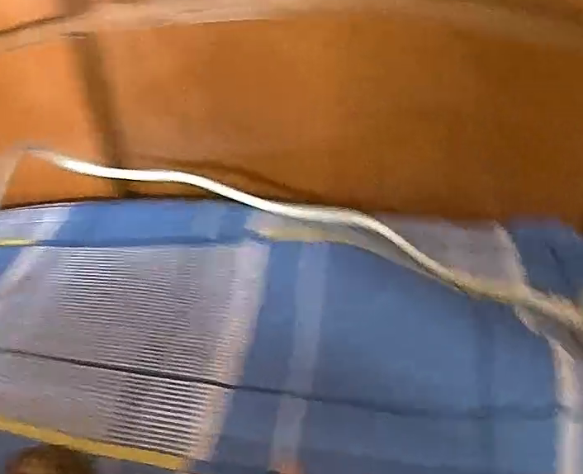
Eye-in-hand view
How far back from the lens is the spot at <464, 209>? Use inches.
14.7in
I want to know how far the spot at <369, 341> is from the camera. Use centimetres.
25.4cm
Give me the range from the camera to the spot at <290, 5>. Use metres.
0.316m
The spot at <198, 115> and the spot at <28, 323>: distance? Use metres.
0.191m
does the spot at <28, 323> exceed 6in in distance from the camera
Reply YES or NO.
YES
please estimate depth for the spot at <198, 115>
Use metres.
0.367m
